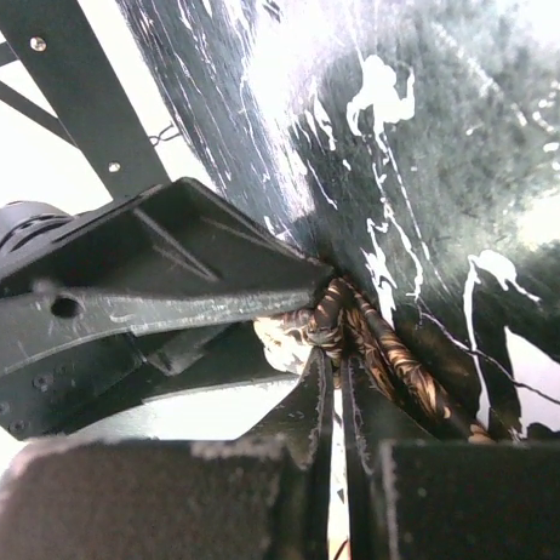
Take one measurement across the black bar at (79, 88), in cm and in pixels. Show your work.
Real size ≈ 5.1 cm
Endpoints: (52, 107), (112, 66)
Apparent size = √((112 - 52)² + (107 - 66)²) = 73 px
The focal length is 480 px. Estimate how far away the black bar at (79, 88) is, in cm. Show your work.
Depth = focal length × real size / apparent size = 480 × 5.1 / 73 = 33.5 cm
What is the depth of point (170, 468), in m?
0.033
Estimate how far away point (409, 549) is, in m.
0.031
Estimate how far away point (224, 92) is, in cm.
15.5
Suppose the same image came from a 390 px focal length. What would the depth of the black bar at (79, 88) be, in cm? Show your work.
Depth = focal length × real size / apparent size = 390 × 5.1 / 73 = 27.2 cm
